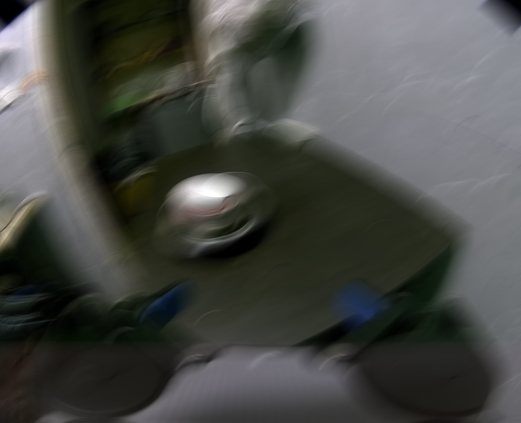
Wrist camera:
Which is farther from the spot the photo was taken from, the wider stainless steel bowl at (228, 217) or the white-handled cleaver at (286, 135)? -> white-handled cleaver
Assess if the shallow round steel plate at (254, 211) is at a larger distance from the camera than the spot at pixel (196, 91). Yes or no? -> no
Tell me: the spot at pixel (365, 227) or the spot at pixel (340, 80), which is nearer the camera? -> spot at pixel (365, 227)
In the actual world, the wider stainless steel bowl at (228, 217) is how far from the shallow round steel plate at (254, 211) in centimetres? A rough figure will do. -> 6
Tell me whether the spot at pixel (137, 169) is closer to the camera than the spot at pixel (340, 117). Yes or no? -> no
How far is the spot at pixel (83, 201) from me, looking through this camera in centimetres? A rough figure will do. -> 89
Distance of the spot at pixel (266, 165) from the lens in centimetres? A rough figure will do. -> 57
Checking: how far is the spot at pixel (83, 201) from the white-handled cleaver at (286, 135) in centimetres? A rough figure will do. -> 95
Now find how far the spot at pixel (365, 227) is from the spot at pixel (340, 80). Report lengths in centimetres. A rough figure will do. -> 36
